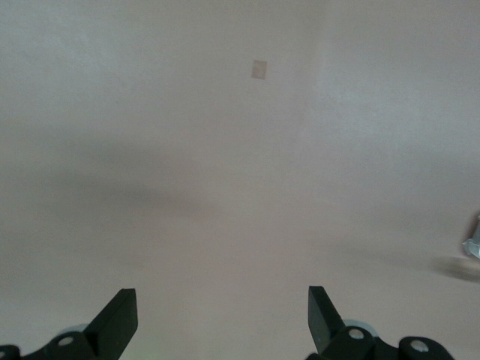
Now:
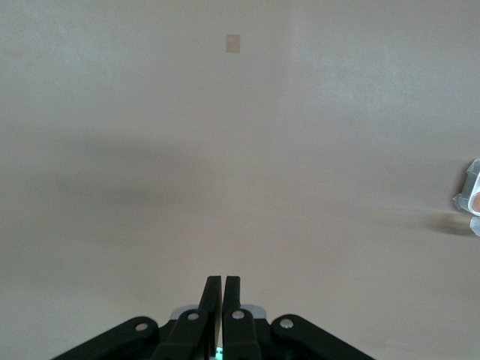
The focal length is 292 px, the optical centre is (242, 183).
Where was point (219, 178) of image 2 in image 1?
[230, 203]
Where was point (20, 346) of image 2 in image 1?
out of view
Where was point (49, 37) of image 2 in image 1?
[71, 43]
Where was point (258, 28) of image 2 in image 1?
[285, 57]
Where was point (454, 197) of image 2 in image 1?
[464, 242]
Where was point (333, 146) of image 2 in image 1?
[349, 181]
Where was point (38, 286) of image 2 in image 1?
[23, 301]
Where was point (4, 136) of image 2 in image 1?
[8, 139]
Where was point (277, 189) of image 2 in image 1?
[289, 219]
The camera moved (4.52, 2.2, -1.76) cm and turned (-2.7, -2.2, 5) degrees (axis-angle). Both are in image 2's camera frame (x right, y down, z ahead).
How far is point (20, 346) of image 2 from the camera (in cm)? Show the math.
Match in image 1: out of view, so can't triangulate
Depth by eye ≈ 66.8 cm
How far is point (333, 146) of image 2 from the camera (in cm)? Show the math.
Match in image 1: (349, 181)
Lens distortion: small
Without the rotation = (349, 181) rotated by (2.7, 2.2, -5) degrees = (361, 157)
Disparity in x = 361 - 333 = 28 px
Pixels from centre = 361 - 242 = 119 px
Depth = (focal length · move right - pixels from centre · move ahead) / disparity = (292 · 4.52 - 119 · (-1.76)) / 28 = (1319.84 - (-209.44)) / 28 = 1529.28 / 28 = 54.6 cm
